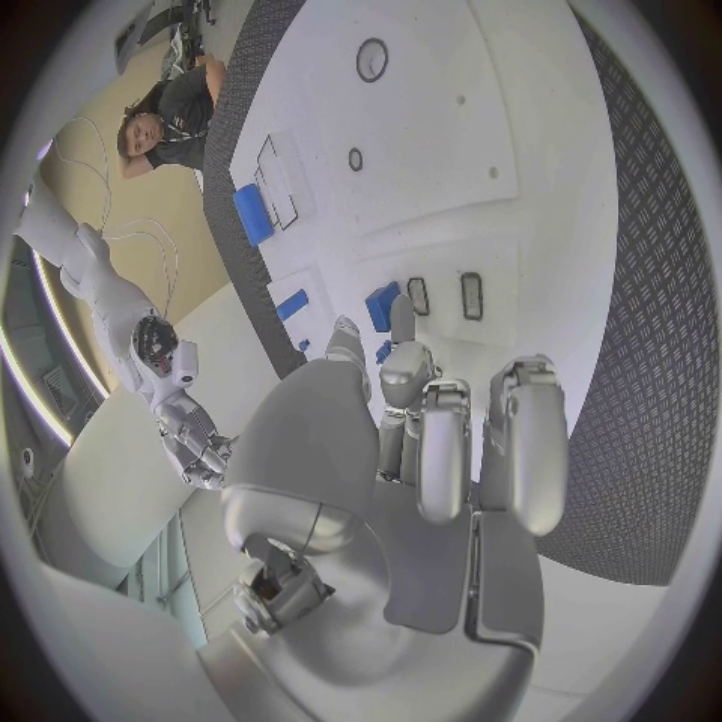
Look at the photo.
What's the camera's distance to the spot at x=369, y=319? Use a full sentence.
The distance from the camera to the spot at x=369, y=319 comes out to 18.3 cm.
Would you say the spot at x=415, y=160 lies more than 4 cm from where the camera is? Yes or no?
yes
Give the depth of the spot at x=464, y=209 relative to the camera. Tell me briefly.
The spot at x=464, y=209 sits 8.5 cm from the camera.
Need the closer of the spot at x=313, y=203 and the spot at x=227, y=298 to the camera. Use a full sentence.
Measured from the camera, the closer of the spot at x=313, y=203 and the spot at x=227, y=298 is the spot at x=313, y=203.
